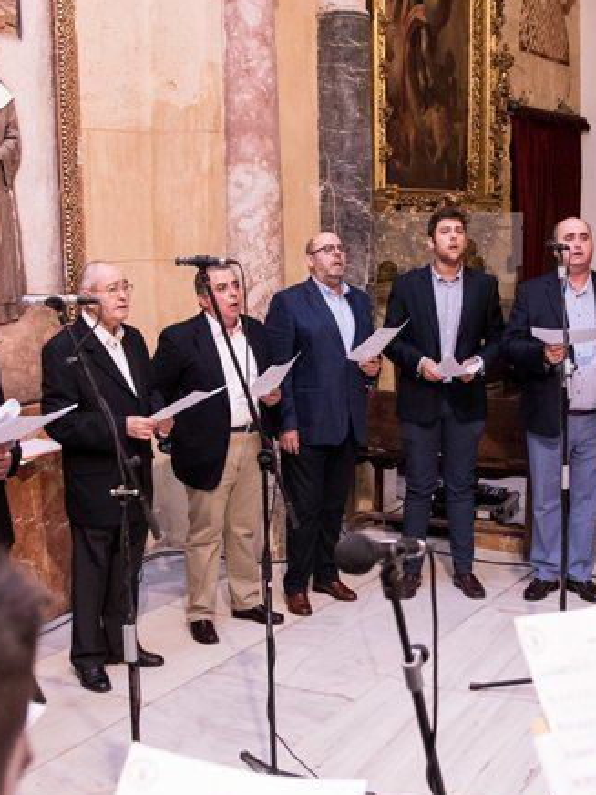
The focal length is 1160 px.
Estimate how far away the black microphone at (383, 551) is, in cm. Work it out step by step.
Edge pixels: (335, 559), (425, 545)
Real size across the view ≈ 16.4 cm
Apparent size = √((425 − 335)² + (559 − 545)²) = 91 px
Depth = focal length × real size / apparent size = 1160 × 16.4 / 91 = 209.1 cm
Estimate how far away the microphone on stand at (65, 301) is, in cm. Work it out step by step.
Edge pixels: (21, 301), (99, 301)
Real size across the view ≈ 23.7 cm
Apparent size = 99 − 21 = 78 px
Depth = focal length × real size / apparent size = 1160 × 23.7 / 78 = 352.5 cm
